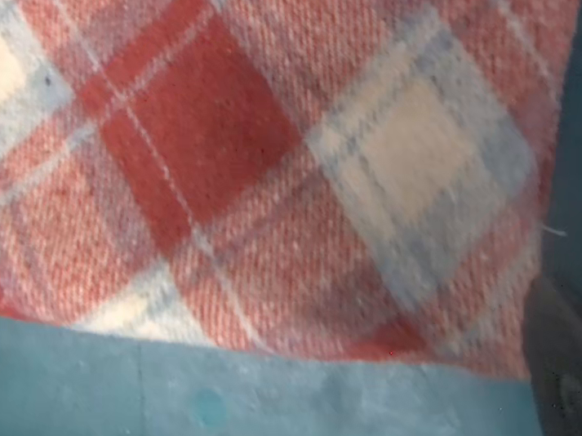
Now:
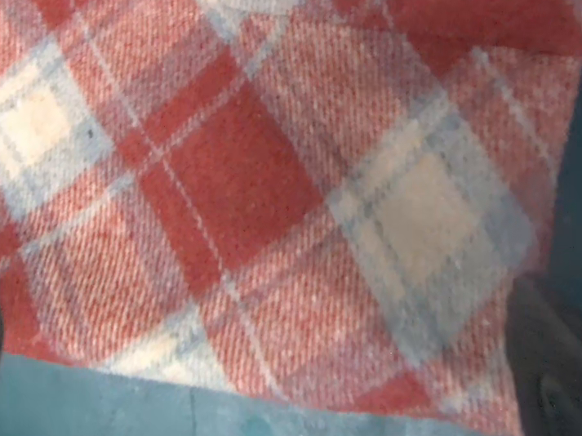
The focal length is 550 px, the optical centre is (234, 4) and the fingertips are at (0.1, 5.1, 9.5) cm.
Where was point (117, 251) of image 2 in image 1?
[77, 208]
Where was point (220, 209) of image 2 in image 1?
[189, 157]
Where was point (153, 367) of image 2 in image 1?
[126, 326]
